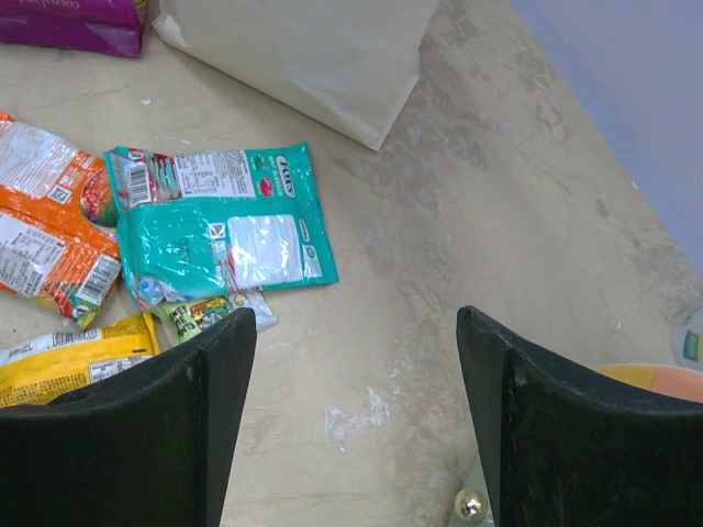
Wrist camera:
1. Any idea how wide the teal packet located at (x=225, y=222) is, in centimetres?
16.8 centimetres
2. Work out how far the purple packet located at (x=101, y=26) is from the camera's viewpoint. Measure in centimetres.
38.3 centimetres
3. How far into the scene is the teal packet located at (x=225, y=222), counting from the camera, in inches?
13.8 inches
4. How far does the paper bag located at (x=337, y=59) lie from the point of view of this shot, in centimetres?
35.3 centimetres
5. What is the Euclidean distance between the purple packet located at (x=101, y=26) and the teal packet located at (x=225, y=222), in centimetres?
22.1 centimetres
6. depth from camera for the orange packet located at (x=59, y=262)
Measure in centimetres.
31.1 centimetres
